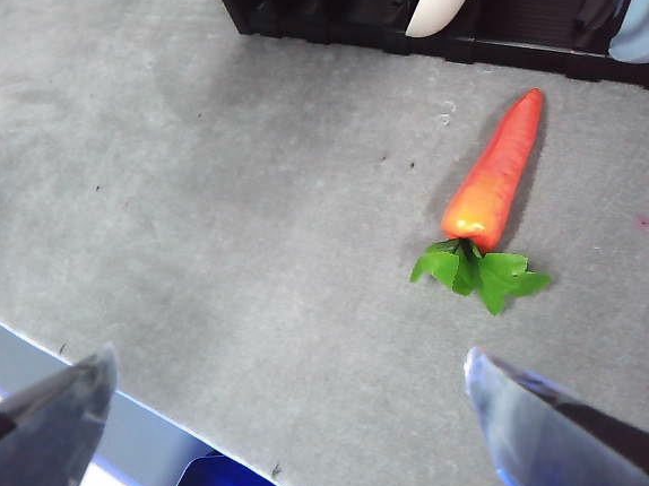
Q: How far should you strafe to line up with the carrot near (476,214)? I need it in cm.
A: Maybe 11.8 cm right.
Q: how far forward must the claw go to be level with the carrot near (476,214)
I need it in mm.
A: Close to 206 mm.
